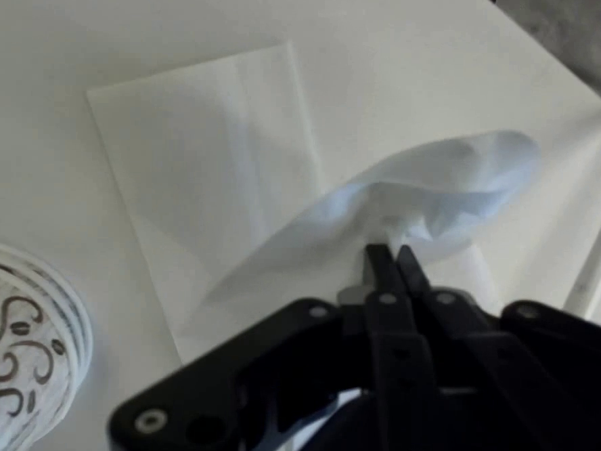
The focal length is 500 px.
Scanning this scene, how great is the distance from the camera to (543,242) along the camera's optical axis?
0.227 meters

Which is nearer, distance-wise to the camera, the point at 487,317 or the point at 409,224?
the point at 487,317

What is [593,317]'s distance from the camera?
240 mm

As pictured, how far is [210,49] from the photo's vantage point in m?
0.188

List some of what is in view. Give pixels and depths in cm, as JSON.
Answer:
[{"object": "crumpled white paper towel", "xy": [462, 166], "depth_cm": 16.6}]

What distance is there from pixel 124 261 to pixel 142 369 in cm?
5.2

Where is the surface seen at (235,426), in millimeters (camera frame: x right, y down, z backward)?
(-11, 35, -86)

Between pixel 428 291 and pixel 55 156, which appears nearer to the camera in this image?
pixel 428 291

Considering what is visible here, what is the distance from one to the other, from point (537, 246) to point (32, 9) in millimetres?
228

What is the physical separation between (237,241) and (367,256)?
0.225 ft

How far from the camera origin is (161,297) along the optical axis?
21.5 centimetres

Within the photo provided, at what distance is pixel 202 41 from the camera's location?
187mm

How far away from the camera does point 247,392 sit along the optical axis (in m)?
0.095

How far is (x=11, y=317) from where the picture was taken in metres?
0.175

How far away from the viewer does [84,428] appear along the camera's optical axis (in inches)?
9.12

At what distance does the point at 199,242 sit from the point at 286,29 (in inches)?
3.62

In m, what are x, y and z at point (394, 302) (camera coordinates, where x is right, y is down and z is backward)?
(0.024, 0.019, -0.126)

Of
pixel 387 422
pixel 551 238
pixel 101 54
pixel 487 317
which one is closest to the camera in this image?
pixel 387 422
